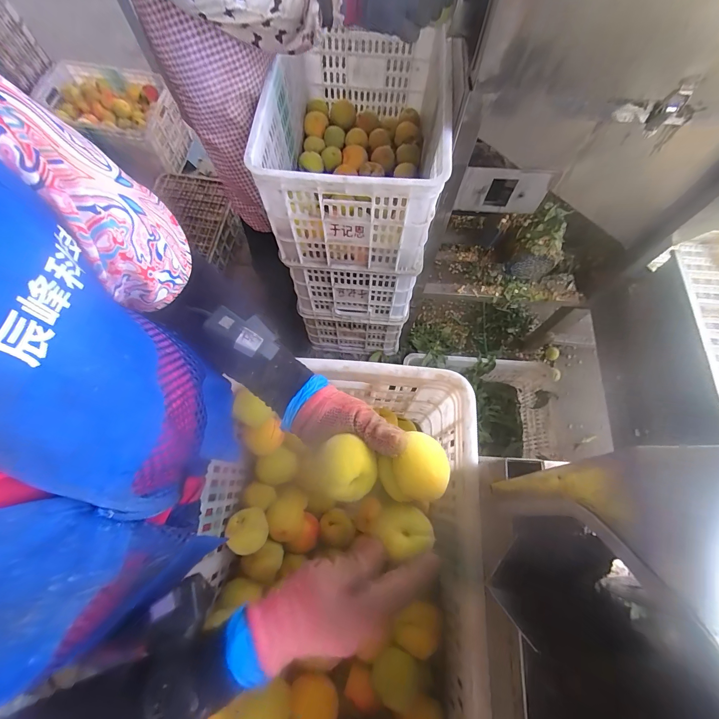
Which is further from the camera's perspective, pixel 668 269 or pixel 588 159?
pixel 668 269

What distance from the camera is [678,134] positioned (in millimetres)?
646

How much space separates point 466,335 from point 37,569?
4.976 feet

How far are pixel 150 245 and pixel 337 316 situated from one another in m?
0.806

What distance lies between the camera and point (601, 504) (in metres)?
0.176

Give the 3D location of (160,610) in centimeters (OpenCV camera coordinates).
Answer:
(-16.5, 20.7, 28.5)

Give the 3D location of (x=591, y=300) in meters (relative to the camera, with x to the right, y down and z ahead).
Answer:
(0.801, -0.204, 1.193)

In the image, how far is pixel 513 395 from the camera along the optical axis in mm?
1417

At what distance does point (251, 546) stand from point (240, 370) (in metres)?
0.288

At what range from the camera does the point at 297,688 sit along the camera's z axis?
420mm

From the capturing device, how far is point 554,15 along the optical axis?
0.645 m

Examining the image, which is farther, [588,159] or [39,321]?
[588,159]

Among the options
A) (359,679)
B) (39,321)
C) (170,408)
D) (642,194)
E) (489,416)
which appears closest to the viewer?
(39,321)

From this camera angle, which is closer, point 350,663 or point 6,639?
point 6,639

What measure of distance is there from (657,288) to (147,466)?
1.356 meters

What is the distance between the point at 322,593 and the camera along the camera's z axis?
0.924 ft

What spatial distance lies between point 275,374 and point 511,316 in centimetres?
144.7

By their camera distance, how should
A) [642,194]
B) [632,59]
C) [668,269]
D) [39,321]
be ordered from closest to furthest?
[39,321]
[632,59]
[642,194]
[668,269]

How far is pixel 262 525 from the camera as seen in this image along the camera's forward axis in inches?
20.17

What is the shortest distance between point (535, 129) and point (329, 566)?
80.7cm

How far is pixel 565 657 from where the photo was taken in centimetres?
29.5

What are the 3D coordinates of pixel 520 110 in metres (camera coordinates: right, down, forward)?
(0.292, -0.452, 0.628)

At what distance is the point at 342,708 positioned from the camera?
0.418 meters
